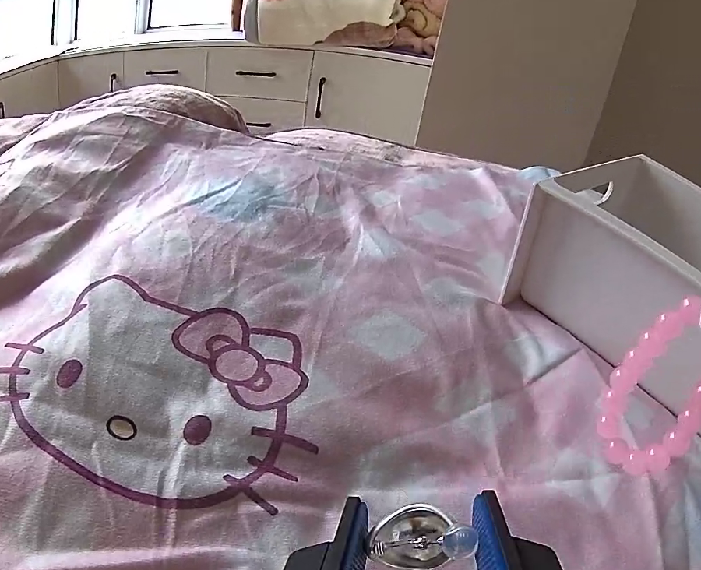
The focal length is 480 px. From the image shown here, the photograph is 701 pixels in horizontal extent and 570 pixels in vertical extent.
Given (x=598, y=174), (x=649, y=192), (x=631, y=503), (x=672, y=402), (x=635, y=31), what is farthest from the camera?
(x=635, y=31)

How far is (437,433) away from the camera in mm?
227

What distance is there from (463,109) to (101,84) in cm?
131.9

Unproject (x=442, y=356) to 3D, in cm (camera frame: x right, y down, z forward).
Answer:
(5.3, 4.1, 27.2)

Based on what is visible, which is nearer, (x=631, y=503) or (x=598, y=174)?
(x=631, y=503)

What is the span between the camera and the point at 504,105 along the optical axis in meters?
0.967

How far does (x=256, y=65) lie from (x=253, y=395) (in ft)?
4.556

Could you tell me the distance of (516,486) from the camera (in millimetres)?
204

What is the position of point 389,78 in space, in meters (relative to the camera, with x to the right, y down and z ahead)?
(0.092, -0.603, 1.293)

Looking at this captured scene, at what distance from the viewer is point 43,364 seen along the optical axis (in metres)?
0.203

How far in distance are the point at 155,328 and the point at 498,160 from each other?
0.956 m

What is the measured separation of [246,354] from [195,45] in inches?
57.95

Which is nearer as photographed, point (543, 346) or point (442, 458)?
point (442, 458)

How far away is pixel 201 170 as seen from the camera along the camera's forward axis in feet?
1.371

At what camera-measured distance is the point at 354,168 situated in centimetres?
48.6

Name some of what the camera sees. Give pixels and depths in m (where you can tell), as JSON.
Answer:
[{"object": "pink Hello Kitty duvet", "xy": [136, 360], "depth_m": 0.224}, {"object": "pink bead bracelet", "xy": [642, 399]}, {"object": "white box", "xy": [572, 258], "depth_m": 0.289}]

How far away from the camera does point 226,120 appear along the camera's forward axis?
0.573 m

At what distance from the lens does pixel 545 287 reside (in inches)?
12.61
